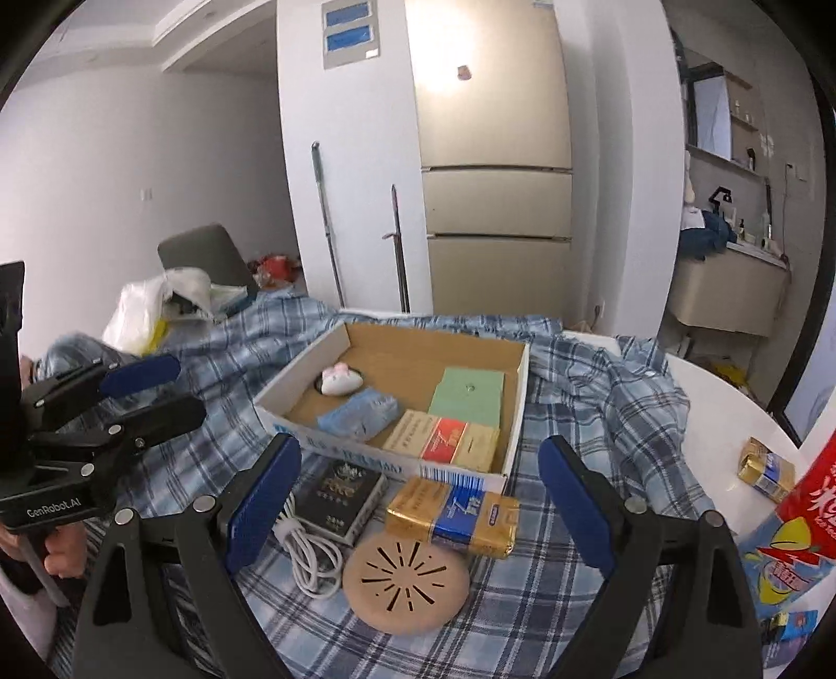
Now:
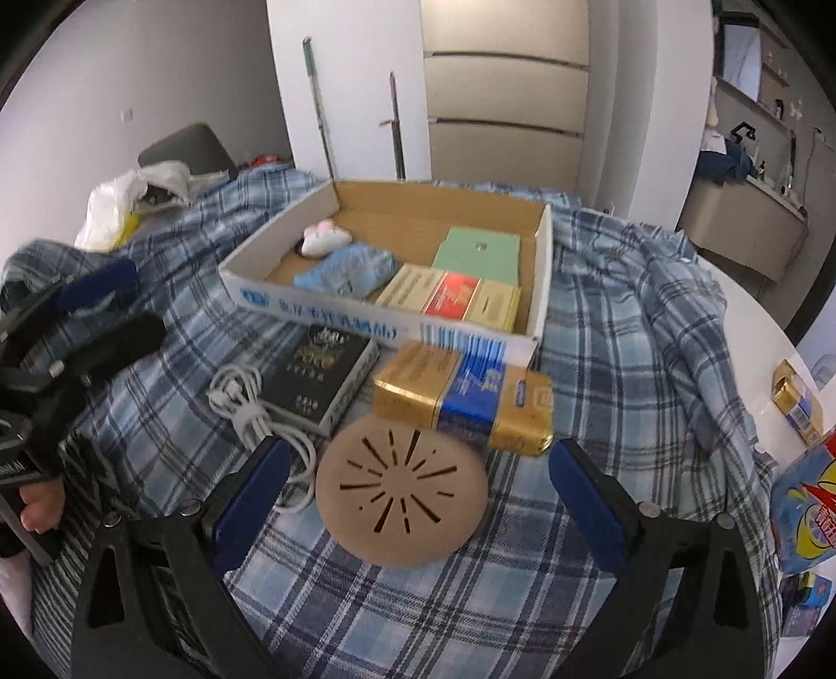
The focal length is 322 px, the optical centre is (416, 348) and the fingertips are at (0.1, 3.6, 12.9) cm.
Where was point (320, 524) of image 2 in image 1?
[345, 605]
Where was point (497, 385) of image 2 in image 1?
[476, 509]
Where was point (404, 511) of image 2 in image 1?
[408, 596]
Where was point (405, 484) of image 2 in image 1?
[409, 579]
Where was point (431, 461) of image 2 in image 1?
[427, 563]
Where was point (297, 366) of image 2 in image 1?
[325, 493]
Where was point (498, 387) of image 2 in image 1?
[477, 511]
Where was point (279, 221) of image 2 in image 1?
[301, 361]
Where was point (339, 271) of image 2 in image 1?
[355, 416]
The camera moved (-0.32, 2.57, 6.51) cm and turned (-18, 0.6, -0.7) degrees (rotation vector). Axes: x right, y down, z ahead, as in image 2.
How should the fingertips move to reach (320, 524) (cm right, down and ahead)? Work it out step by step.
In image 1: (345, 605)
Lens distortion: too large to triangulate
Depth: about 13.9 cm
Right of the camera: about -4.9 cm
Down from the camera: about 8.8 cm
Offset = (right, down, depth) - fingertips = (-4.9, 8.8, 13.9) - (0.1, 3.6, 12.9) = (-5.0, 5.2, 1.0) cm
Between the fingers? no
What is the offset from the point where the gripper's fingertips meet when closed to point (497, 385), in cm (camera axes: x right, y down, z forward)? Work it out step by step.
In image 1: (476, 509)
Lens distortion: too large to triangulate
Depth: about 15.7 cm
Right of the camera = (x - centre x) * depth / focal length = (497 - 416) * 15.7 / 322 = 3.9 cm
Down from the camera = (y - centre y) * depth / focal length = (385 - 348) * 15.7 / 322 = 1.8 cm
Offset = (right, down, depth) - fingertips = (3.9, 1.8, 15.7) - (0.1, 3.6, 12.9) = (3.8, -1.8, 2.8) cm
Between the fingers? no
